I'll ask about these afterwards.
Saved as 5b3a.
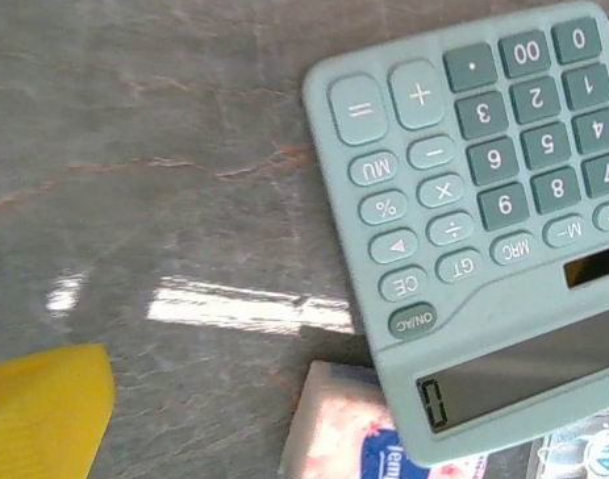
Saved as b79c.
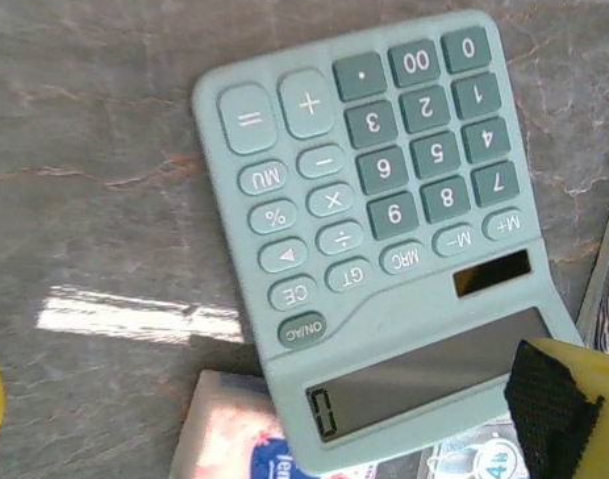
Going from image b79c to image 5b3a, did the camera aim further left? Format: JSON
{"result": "yes"}
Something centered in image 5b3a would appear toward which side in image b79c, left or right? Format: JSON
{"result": "left"}
